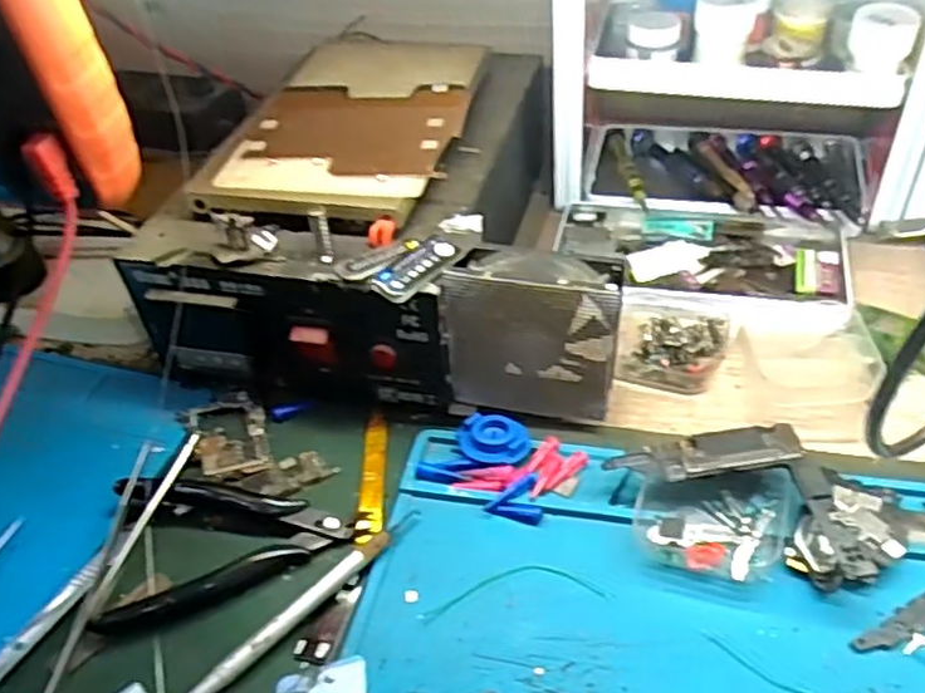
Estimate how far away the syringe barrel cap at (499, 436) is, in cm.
38.5
